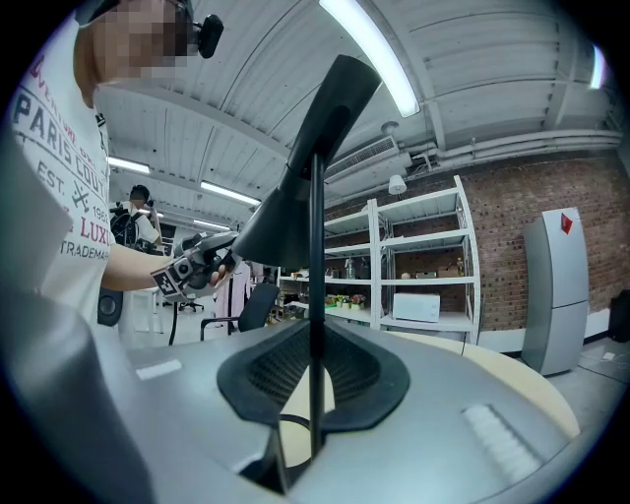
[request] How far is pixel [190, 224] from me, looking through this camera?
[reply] 4.66 metres
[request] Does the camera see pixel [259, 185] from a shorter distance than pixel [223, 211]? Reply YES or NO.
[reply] YES
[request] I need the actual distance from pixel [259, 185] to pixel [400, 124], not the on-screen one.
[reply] 2.72 metres
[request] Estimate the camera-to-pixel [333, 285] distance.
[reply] 2.65 metres
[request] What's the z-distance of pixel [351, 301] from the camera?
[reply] 1.99 metres
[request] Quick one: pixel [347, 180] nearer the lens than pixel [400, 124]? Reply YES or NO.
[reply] NO
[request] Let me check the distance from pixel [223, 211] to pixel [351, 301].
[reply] 4.48 metres
